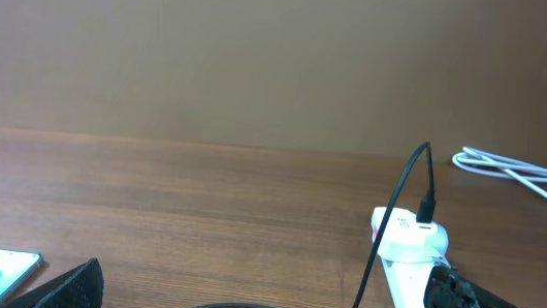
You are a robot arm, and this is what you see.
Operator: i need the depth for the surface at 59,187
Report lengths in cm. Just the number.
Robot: 46.8
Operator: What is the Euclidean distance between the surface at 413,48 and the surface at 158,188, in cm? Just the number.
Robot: 46.0
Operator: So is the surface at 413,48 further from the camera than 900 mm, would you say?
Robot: No
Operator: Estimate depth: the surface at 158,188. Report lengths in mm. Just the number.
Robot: 483
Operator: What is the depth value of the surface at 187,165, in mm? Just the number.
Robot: 553
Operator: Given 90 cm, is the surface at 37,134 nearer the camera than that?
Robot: Yes
